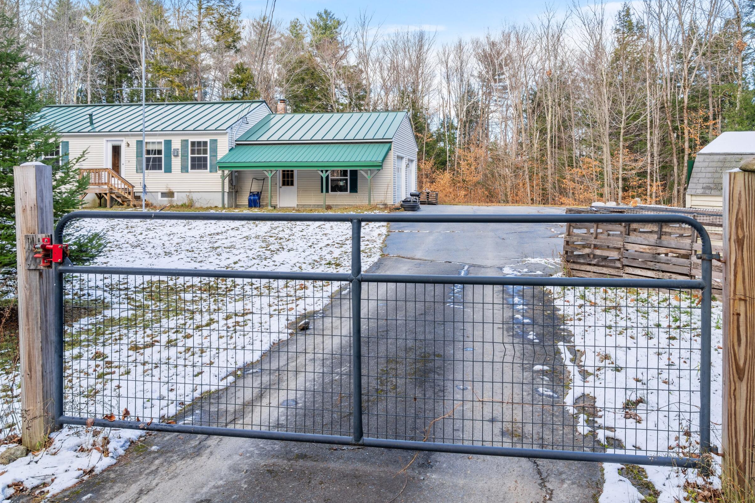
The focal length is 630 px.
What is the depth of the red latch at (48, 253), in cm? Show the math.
Opposite edges: (32, 248), (68, 248)
True size ≈ 20.7 cm
Size in the image = 68 − 32 = 36 px
Depth = focal length × true size / size in the image = 630 × 20.7 / 36 = 362.2 cm
